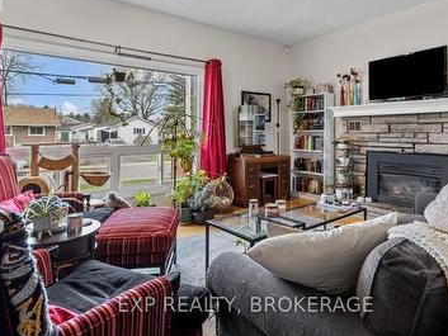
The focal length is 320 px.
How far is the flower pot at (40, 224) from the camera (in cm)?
166.7
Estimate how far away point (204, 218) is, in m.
3.807
